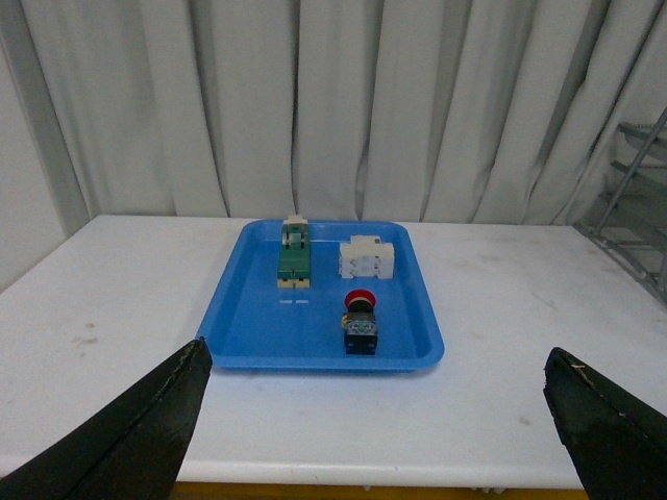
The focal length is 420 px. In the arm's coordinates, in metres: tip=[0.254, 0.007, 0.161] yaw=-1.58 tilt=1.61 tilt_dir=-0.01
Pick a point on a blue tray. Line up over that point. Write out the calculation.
Blue tray: pixel (261, 325)
Spot straight below the gripper: below the image
Gap right in the image ≈ -0.090 m
Gap up in the image ≈ 0.324 m
Image right, in the arm's axes = (cos(yaw), sin(yaw)) = (cos(-1.58), sin(-1.58)) = (-0.009, -1.000)
Image up, in the arm's axes = (-sin(yaw), cos(yaw)) = (1.000, -0.009)
Move = gap right × image right + gap up × image up = -0.090 × (-0.009, -1.000) + 0.324 × (1.000, -0.009) = (0.325, 0.087) m
Goal = tip + move = (0.254, 0.007) + (0.325, 0.087) = (0.579, 0.094) m
Distance to move = √(0.325² + 0.087²) = 0.336 m
Lined up already (within 0.02 m)? 0.336 ≥ 0.02, so no
